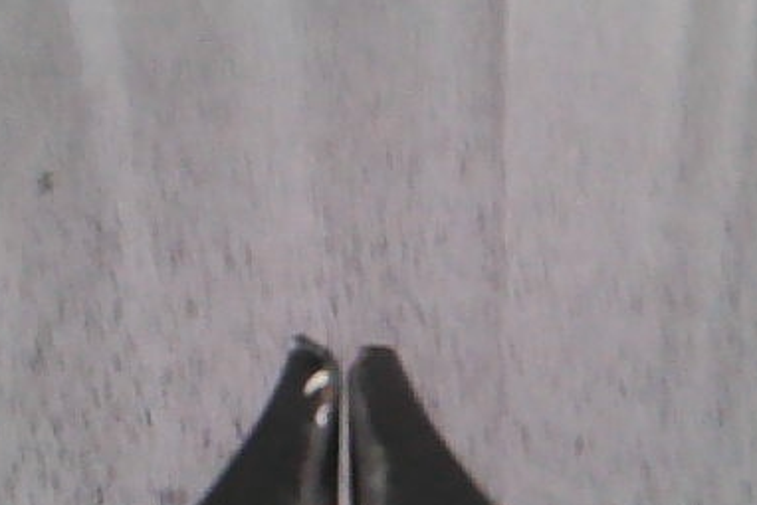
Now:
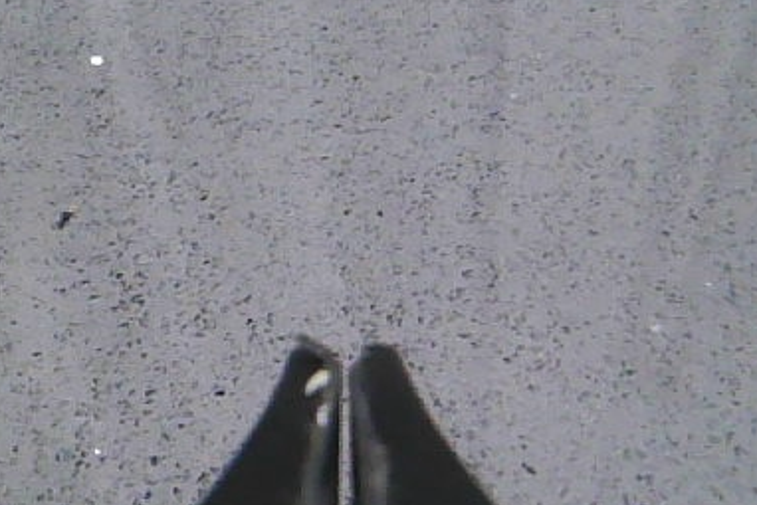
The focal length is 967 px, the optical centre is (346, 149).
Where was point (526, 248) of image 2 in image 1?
[514, 199]
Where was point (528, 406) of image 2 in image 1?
[516, 316]
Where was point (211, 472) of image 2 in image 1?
[176, 370]
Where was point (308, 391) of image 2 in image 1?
on the gripper
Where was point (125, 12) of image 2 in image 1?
[125, 43]
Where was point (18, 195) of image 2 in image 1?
[2, 165]
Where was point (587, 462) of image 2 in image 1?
[580, 358]
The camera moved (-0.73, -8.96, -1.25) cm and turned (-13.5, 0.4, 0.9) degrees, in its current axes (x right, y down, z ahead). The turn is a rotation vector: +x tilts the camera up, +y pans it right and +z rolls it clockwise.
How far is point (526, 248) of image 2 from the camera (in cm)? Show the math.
Match in image 1: (514, 199)
Lens distortion: small
Without the rotation = (514, 199) rotated by (13.5, -0.4, -0.9) degrees = (509, -33)
Parallax in y = -33 − 248 = -281 px
Pixels from centre = -33 − 149 = -182 px
Depth = (focal length × move down − pixels from centre × move ahead) / parallax = (967 × (-8.96) − (-182) × (-1.25)) / (-281) = (-8664.32 − 227.5) / (-281) = -8891.82 / (-281) = 31.6 cm
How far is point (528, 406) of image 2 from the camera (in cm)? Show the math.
Match in image 1: (516, 316)
Lens distortion: small
Without the rotation = (516, 316) rotated by (13.5, -0.4, -0.9) degrees = (508, 84)
Parallax in y = 84 − 406 = -322 px
Pixels from centre = 84 − 149 = -65 px
Depth = (focal length × move down − pixels from centre × move ahead) / parallax = (967 × (-8.96) − (-65) × (-1.25)) / (-322) = (-8664.32 − 81.25) / (-322) = -8745.57 / (-322) = 27.2 cm
